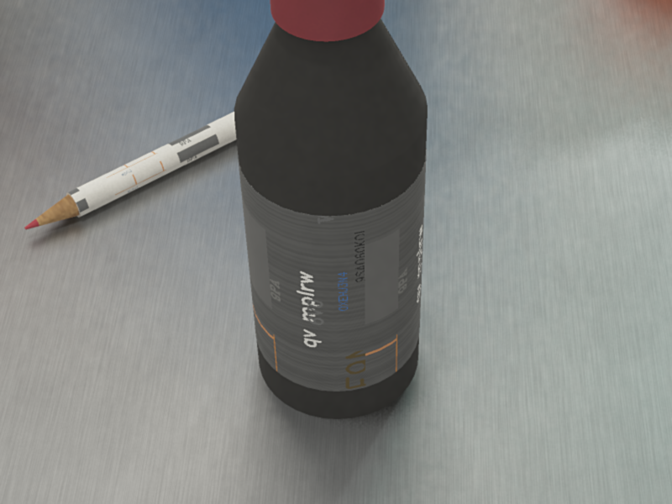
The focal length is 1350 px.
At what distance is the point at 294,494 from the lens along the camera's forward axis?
1.386ft

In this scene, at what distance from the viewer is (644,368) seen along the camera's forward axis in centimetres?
45.4

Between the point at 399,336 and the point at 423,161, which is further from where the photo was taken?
the point at 399,336

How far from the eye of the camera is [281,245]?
1.273 ft

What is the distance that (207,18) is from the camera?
59.0 centimetres

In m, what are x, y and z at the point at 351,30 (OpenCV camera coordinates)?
(0.004, -0.056, 0.344)

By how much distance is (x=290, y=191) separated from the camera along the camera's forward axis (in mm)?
370

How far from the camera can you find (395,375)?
0.437 metres

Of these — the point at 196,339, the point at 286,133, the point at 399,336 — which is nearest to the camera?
the point at 286,133

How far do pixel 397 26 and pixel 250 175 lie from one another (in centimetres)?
22.5

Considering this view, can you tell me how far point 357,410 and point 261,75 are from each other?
12.8 centimetres

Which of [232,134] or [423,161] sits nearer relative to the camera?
[423,161]

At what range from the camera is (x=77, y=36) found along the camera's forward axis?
1.916 ft

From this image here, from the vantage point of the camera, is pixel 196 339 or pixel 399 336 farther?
pixel 196 339

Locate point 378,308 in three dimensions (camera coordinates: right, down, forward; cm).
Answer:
(1.3, 1.7, 40.6)

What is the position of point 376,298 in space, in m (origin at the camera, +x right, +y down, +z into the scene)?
(0.012, 0.014, 0.403)

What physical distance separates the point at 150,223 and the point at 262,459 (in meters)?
0.116

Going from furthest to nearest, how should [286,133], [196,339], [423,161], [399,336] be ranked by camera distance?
[196,339]
[399,336]
[423,161]
[286,133]

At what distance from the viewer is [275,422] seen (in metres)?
0.442

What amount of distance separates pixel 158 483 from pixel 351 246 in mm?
105

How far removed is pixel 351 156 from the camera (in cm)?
36.0

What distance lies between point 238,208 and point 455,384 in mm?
114

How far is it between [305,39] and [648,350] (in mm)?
182
